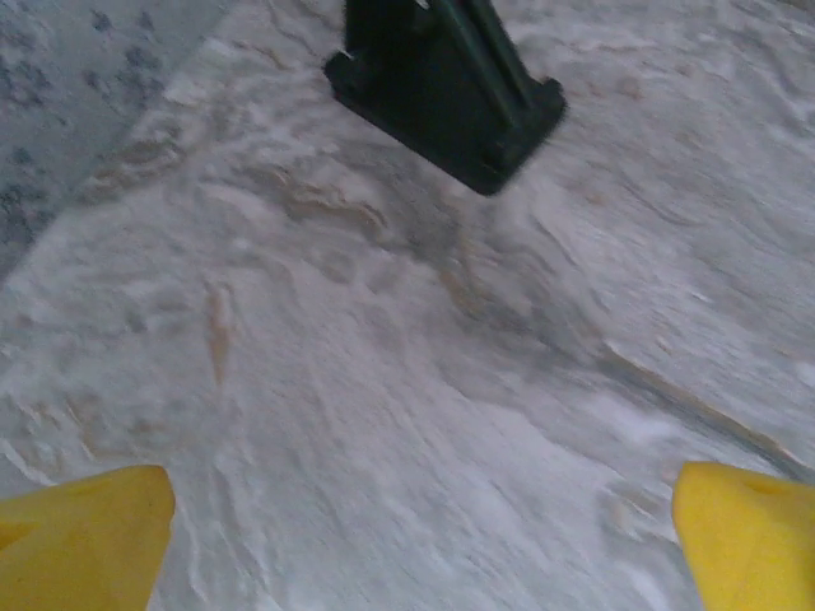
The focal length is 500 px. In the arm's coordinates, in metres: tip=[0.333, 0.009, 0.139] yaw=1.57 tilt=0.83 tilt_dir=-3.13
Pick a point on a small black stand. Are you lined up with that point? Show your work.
Small black stand: at (437, 75)
Spot straight below the gripper: (424, 502)
Error right in the image ≈ 0.008 m
Error up in the image ≈ 0.212 m
Image right, in the arm's axes = (cos(yaw), sin(yaw)) = (cos(1.57), sin(1.57)) = (0.001, 1.000)
Image up, in the arm's axes = (-sin(yaw), cos(yaw)) = (-1.000, 0.001)
Move = error right * image right + error up * image up = 0.008 * (0.001, 1.000) + 0.212 * (-1.000, 0.001) = (-0.212, 0.008) m
New position = tip + move = (0.333, 0.009) + (-0.212, 0.008) = (0.121, 0.017) m
Distance to move = sqrt((-0.212)^2 + 0.008^2) = 0.212 m
Lined up (within 0.02 m)? 0.212 >= 0.02, so no
